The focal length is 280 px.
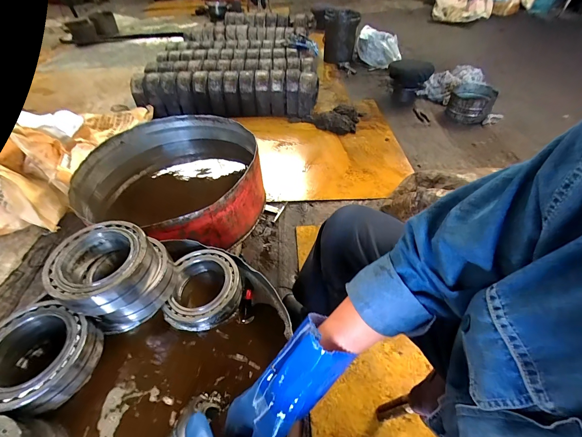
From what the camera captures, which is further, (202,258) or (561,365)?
(202,258)

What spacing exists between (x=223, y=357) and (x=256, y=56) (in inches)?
59.83

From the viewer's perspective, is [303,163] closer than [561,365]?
No

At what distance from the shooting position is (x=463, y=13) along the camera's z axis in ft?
4.690

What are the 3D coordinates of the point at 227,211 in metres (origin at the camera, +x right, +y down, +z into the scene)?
(-0.171, -0.020, 0.758)

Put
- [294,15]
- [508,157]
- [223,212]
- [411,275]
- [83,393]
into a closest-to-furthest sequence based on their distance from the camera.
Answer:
1. [411,275]
2. [83,393]
3. [223,212]
4. [508,157]
5. [294,15]

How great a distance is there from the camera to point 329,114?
135.1cm

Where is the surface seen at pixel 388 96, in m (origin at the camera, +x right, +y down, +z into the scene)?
(0.479, -0.599, 1.372)

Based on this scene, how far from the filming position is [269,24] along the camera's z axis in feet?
5.652

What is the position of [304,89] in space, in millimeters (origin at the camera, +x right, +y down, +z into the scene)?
(65, -614, 1334)

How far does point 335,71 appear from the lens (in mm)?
1479

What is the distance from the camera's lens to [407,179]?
109.2cm

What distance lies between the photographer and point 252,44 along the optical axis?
5.153ft

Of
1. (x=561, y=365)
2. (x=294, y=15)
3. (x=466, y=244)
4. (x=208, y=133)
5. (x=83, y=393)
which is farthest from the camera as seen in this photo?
(x=294, y=15)

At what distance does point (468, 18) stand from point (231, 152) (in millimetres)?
1446

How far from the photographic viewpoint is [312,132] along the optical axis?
1.360 m

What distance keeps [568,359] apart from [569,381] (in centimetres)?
1.4

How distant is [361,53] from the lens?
1.418 metres

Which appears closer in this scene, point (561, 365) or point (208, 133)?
point (561, 365)

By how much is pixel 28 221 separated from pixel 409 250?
1351mm

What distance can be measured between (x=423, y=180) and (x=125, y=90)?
1.788 metres

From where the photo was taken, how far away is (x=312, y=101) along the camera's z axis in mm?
1378

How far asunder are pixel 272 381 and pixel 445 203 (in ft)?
0.993
